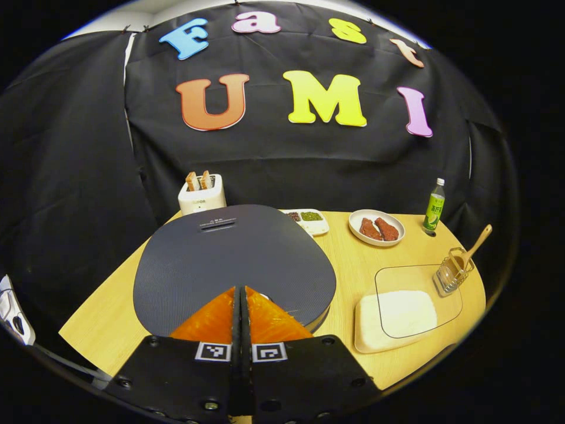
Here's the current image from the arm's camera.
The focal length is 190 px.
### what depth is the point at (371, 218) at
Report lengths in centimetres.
about 62.7 centimetres

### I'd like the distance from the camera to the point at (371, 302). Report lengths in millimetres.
about 283 millimetres

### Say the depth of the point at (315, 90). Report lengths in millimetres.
about 628 millimetres

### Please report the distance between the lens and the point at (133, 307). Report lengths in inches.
about 9.8 inches

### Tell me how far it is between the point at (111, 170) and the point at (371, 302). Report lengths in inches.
about 39.8 inches

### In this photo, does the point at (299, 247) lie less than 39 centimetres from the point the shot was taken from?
yes

